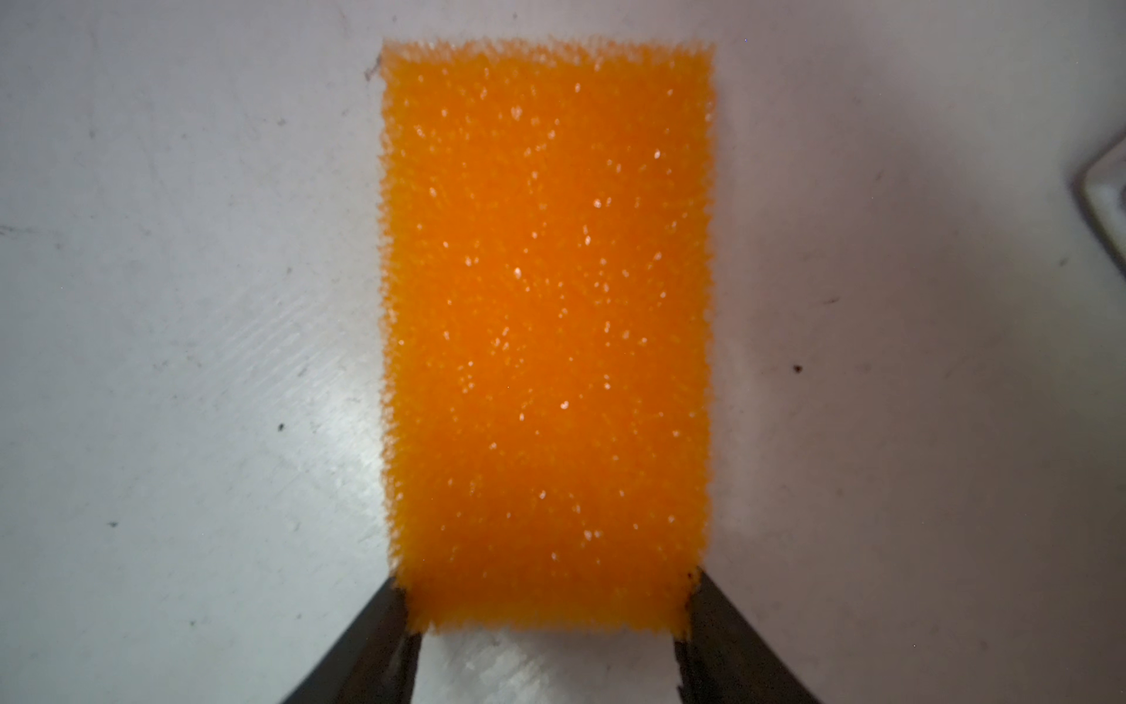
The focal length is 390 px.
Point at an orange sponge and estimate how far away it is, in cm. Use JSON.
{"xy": [549, 145], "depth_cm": 9.0}
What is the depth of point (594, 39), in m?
0.10
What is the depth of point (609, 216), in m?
0.09
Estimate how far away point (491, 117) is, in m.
0.09
